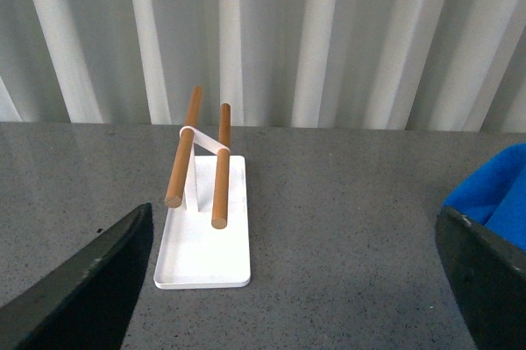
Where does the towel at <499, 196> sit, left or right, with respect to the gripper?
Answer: right
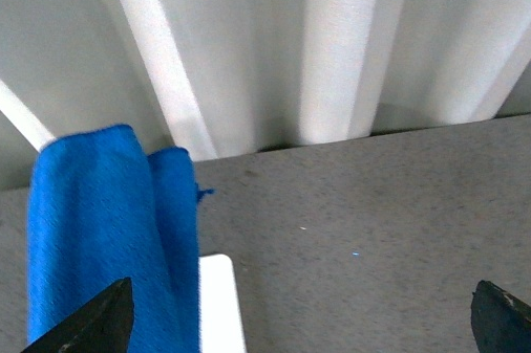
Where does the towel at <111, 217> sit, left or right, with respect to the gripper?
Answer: left
